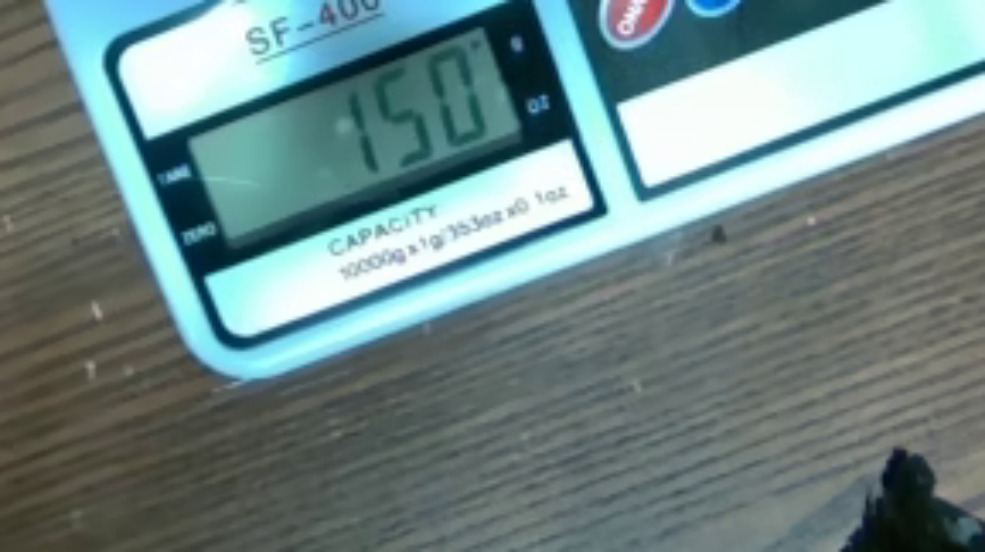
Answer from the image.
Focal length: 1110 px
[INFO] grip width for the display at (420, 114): 18 millimetres
